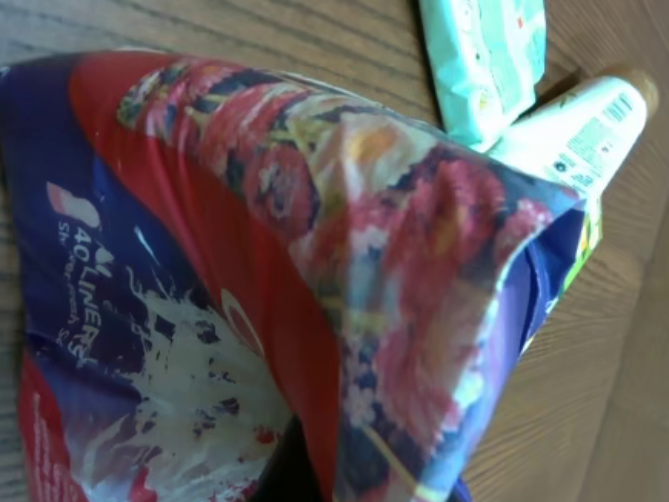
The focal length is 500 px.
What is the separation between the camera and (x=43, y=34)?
12.1 centimetres

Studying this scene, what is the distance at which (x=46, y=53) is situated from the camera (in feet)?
0.40

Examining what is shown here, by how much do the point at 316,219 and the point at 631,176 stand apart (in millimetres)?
529

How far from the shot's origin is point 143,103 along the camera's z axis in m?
0.09

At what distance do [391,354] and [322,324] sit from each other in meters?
0.01

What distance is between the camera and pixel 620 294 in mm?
579

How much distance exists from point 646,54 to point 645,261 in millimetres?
290

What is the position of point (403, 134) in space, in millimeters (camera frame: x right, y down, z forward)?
(11, -18, 77)

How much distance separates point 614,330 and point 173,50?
61.6 centimetres

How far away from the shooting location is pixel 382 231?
0.07m

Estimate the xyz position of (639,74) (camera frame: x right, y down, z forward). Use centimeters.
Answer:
(19.5, -11.3, 30.7)

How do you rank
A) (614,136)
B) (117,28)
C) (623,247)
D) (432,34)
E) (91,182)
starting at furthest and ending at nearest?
(623,247)
(614,136)
(432,34)
(117,28)
(91,182)

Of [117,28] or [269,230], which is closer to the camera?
[269,230]

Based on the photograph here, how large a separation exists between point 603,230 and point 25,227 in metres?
0.48

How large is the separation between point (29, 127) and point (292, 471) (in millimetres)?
91

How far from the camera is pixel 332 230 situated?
68 millimetres

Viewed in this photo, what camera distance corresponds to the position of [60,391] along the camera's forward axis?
0.421ft

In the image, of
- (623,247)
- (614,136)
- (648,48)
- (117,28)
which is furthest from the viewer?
(623,247)

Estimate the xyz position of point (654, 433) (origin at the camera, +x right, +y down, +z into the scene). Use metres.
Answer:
(0.419, 0.239, 0.636)

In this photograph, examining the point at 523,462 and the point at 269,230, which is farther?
the point at 523,462

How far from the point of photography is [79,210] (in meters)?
0.11

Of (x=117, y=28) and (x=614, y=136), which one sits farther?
(x=614, y=136)

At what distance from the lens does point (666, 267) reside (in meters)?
0.62
